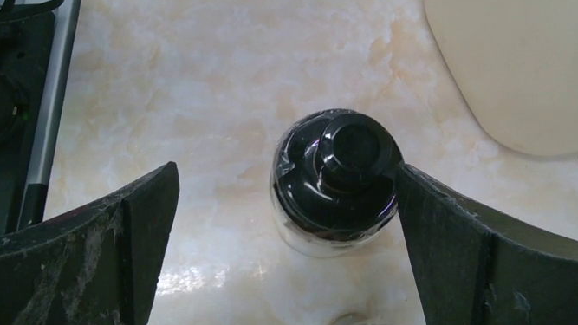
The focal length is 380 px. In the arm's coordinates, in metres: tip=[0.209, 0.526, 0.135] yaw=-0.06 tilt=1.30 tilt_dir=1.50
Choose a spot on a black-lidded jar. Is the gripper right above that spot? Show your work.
Black-lidded jar: pixel (338, 159)
Where the gripper would land: (286, 177)
Error right in the image ≈ 0.016 m
Error up in the image ≈ -0.003 m
Image right, in the arm's axes = (cos(yaw), sin(yaw)) = (cos(-0.06), sin(-0.06)) = (0.998, -0.060)
Image up, in the arm's axes = (-sin(yaw), cos(yaw)) = (0.060, 0.998)
Move = error right * image right + error up * image up = 0.016 * (0.998, -0.060) + (-0.003) * (0.060, 0.998) = (0.016, -0.004) m
Target = tip + move = (0.209, 0.526) + (0.016, -0.004) = (0.225, 0.522) m
Distance to move = sqrt(0.016^2 + (-0.004)^2) = 0.016 m
Lined up (within 0.02 m)? 0.016 < 0.02, so yes
